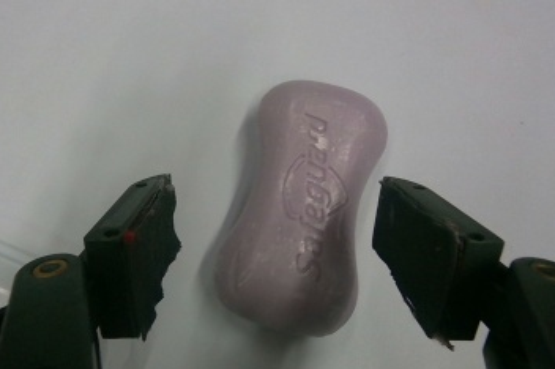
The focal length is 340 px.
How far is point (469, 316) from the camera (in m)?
0.071
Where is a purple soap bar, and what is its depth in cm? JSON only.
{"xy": [287, 279], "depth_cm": 11.0}
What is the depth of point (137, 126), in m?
0.154
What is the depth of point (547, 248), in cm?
14.2
